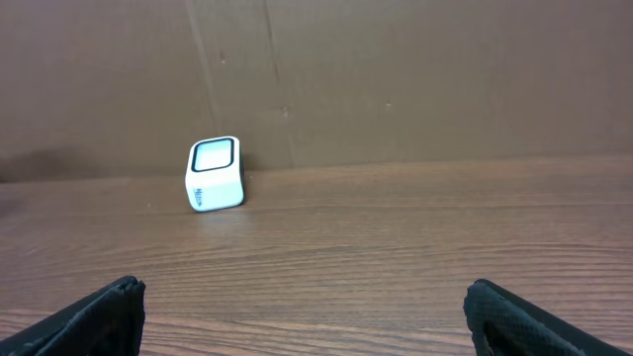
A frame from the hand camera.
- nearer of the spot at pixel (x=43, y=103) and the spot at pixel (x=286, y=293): spot at pixel (x=286, y=293)
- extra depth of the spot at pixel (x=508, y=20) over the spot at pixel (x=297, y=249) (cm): 7
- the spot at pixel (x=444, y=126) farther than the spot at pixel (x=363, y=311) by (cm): 26
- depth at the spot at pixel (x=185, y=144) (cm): 69
